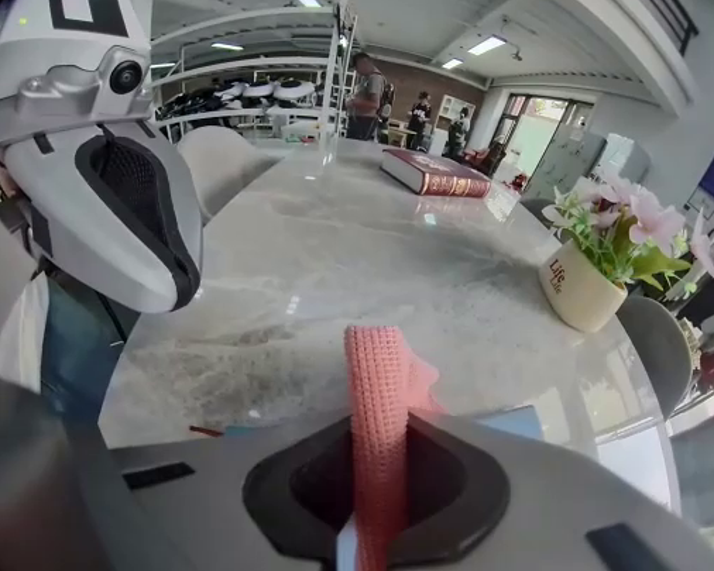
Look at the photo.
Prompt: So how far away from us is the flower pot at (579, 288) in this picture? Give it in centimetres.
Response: 17.8 centimetres

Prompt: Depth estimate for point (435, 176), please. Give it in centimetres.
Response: 37.0 centimetres

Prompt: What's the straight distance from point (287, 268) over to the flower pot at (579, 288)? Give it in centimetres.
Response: 33.7 centimetres

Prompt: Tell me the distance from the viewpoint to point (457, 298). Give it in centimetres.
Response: 20.4 centimetres

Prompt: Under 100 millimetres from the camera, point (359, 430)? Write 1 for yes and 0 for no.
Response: 1

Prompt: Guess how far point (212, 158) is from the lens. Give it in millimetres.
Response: 480 millimetres

